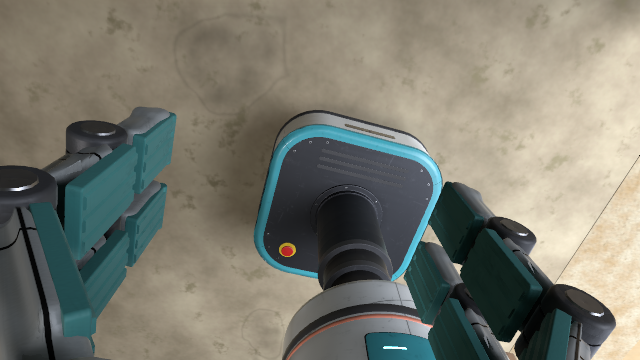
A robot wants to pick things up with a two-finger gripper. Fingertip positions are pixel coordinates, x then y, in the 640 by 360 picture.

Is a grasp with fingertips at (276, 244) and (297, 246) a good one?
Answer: No

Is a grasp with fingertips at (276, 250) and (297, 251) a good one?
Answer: Yes

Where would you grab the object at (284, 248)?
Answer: [[276, 249], [297, 251]]

